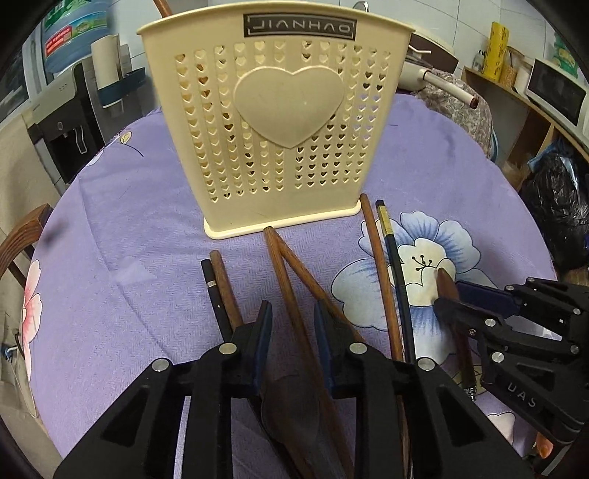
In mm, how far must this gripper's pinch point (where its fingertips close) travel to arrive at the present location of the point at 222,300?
45

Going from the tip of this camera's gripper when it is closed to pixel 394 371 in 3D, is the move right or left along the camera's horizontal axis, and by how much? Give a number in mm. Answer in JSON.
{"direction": "right", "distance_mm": 37}

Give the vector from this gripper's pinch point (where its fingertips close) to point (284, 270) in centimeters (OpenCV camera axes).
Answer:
(-0.7, -1.9, 2.1)

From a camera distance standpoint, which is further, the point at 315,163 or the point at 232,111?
the point at 315,163

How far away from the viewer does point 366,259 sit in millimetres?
161

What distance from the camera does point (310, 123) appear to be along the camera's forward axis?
11.1 cm

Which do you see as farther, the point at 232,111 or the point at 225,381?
the point at 232,111

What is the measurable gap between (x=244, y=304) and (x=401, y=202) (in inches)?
6.60

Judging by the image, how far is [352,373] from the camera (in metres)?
0.069

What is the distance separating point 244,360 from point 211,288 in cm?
7.3

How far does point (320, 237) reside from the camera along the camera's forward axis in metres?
0.171

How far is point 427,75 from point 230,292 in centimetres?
73.6

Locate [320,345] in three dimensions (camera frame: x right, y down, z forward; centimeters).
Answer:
(1.1, 4.3, 9.2)

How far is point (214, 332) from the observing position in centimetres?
12.6

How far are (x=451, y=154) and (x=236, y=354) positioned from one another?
367 mm

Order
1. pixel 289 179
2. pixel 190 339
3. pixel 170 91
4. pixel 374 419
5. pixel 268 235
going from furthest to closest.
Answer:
1. pixel 268 235
2. pixel 289 179
3. pixel 190 339
4. pixel 170 91
5. pixel 374 419

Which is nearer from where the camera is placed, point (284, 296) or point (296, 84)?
point (296, 84)

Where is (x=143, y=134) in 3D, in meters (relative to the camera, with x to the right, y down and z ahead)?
(-0.257, -0.192, 0.286)

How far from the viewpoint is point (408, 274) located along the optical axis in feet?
0.503

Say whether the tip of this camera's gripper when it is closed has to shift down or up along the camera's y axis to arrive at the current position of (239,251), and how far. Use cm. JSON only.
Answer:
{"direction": "up", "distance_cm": 3.2}

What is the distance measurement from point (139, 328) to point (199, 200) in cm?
9.9

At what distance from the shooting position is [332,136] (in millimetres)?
123

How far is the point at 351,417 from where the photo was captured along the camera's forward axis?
9.7 centimetres

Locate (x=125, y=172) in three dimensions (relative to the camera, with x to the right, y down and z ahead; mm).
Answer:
(-226, -100, 227)

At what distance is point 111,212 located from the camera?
7.29 inches

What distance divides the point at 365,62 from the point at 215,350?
150 millimetres

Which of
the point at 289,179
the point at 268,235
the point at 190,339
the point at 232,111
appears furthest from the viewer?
the point at 268,235
